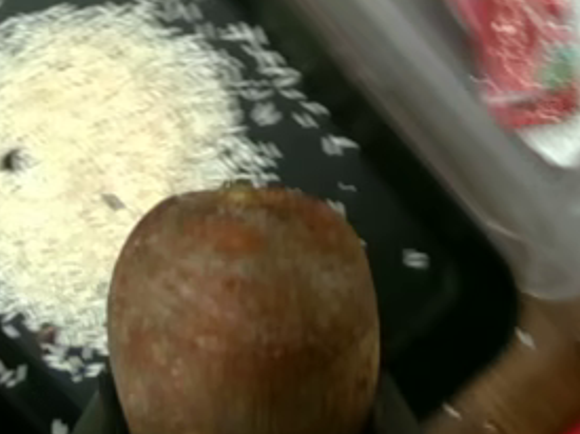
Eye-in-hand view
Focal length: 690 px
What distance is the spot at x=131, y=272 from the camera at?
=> 7.6 cm
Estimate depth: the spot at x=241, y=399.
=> 7.2 cm
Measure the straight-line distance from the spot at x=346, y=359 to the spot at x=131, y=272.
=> 2.5 cm
